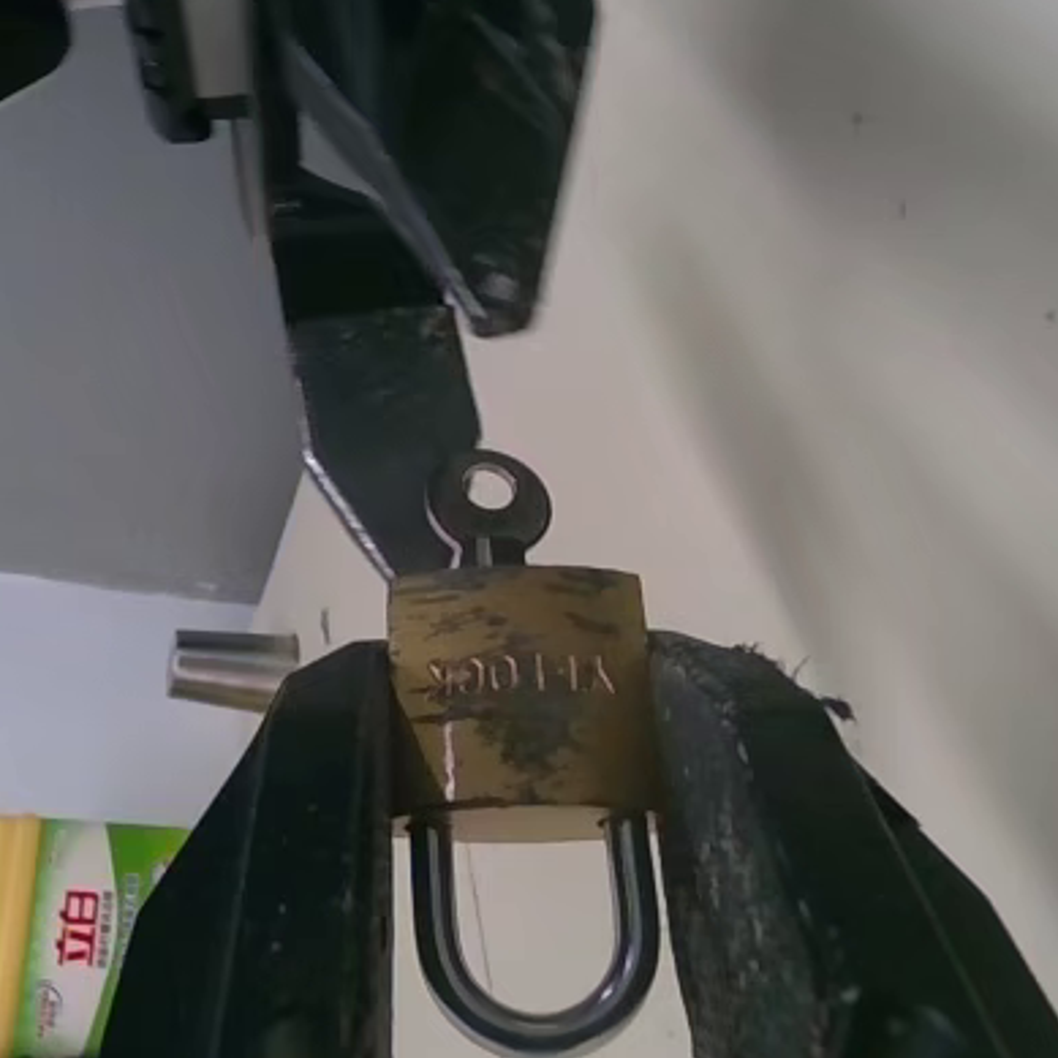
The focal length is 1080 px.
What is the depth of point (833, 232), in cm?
22.3
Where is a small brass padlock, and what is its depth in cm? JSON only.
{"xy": [520, 662], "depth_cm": 9.3}
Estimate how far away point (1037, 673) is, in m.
0.161
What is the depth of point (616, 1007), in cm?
8.9
